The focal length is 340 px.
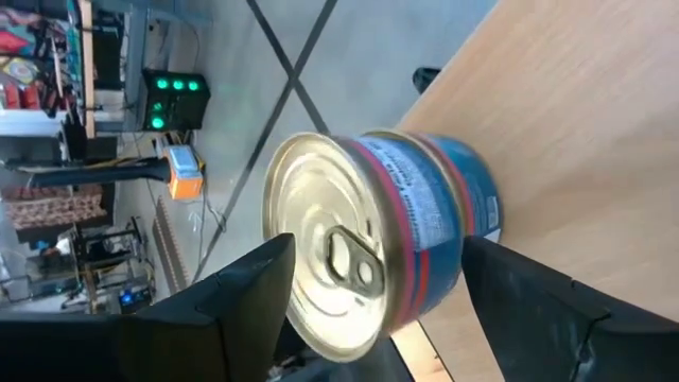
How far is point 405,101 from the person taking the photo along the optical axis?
1.309 meters

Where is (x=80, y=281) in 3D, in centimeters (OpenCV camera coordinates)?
(-374.4, 123.7, 484.6)

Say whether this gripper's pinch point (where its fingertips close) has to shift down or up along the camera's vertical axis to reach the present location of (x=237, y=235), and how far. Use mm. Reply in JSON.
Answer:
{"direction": "down", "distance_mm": 300}

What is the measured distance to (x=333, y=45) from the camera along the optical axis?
1.574 meters

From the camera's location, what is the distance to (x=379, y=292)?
11.0 cm

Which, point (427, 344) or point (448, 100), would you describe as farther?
point (427, 344)

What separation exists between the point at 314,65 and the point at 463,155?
1.680 metres

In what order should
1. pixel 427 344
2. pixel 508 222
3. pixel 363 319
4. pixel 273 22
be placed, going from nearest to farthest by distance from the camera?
pixel 363 319 → pixel 508 222 → pixel 427 344 → pixel 273 22

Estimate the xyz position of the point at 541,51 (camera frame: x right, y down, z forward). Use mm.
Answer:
(80, -57, 136)

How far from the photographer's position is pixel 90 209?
5.114m

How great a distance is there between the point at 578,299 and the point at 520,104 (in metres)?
0.102

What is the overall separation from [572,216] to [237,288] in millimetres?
133

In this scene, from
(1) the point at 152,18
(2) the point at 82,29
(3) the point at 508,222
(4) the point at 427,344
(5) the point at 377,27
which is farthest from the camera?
(1) the point at 152,18

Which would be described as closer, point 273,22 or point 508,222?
point 508,222

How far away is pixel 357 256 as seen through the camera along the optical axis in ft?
0.381

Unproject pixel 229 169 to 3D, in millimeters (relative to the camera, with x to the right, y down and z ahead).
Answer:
(-877, -200, 2668)

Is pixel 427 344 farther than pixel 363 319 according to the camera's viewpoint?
Yes

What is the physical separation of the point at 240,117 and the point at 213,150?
595 millimetres

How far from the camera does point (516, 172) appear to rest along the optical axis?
151mm

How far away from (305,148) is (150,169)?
11.557ft

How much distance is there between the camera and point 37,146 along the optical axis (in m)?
2.885

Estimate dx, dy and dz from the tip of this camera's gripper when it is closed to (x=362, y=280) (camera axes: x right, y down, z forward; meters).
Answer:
(-0.003, 0.010, 0.007)

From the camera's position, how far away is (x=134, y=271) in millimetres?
5242

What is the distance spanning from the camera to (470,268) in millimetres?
100

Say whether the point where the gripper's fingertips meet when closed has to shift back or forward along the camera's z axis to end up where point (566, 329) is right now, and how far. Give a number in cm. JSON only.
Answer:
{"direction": "back", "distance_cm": 4.6}

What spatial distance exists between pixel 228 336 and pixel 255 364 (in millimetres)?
19

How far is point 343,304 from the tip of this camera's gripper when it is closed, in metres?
0.028
